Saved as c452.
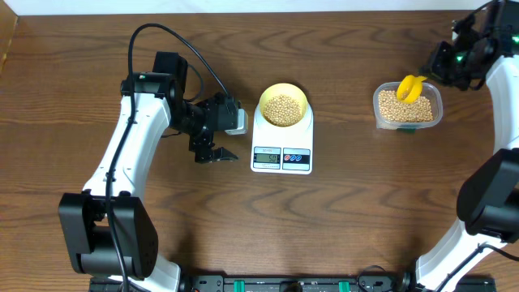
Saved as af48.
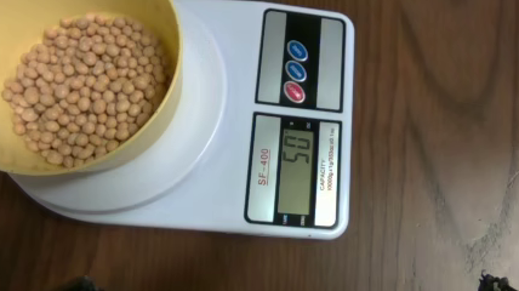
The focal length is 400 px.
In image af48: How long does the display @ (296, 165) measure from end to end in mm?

52 millimetres.

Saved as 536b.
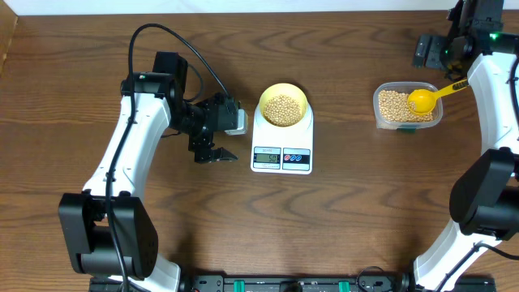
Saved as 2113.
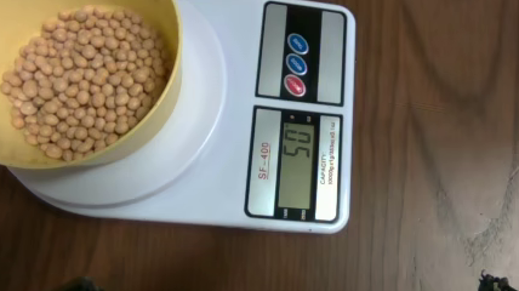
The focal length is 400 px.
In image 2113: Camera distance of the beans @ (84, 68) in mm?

218 millimetres.

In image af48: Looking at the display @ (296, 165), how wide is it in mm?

19 millimetres.

